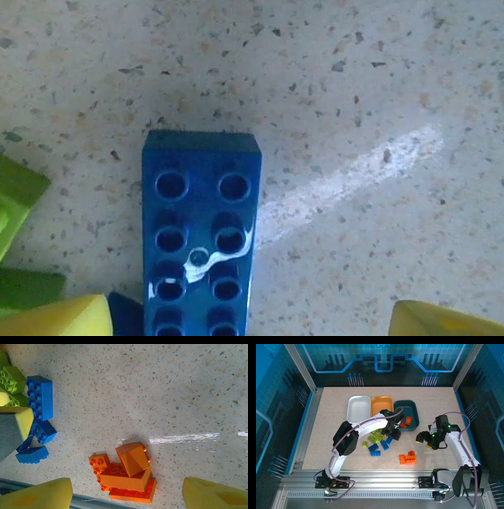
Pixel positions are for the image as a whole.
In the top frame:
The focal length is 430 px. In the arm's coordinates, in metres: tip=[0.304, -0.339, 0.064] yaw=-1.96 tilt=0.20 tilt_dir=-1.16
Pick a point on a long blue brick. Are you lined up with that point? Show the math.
Long blue brick: pixel (200, 237)
Where the gripper would land: (236, 255)
Offset right in the picture ≈ -0.010 m
Offset up in the picture ≈ 0.006 m
Picture right, in the arm's axes = (cos(yaw), sin(yaw)) = (cos(-1.96), sin(-1.96)) = (-0.379, -0.925)
Picture up, in the arm's axes = (-sin(yaw), cos(yaw)) = (0.925, -0.379)
Move = offset right * picture right + offset up * picture up = -0.010 * (-0.379, -0.925) + 0.006 * (0.925, -0.379) = (0.009, 0.007) m
New position = tip + move = (0.304, -0.339) + (0.009, 0.007) = (0.313, -0.332) m
Length of the move = sqrt(0.009^2 + 0.007^2) = 0.011 m
Lined up (within 0.02 m)? 0.011 < 0.02, so yes
